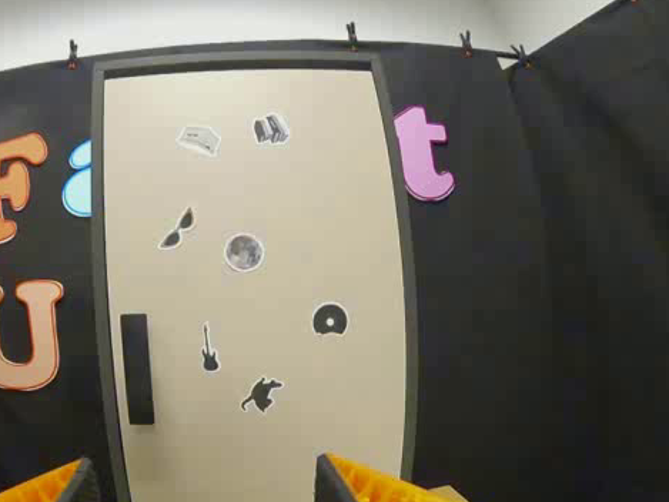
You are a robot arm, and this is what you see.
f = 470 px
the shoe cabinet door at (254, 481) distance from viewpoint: 489 mm
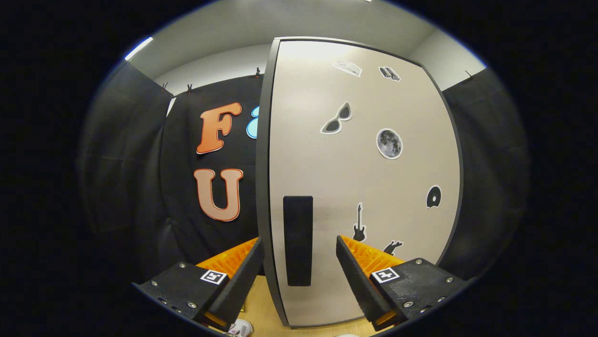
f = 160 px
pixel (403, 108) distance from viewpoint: 194 mm
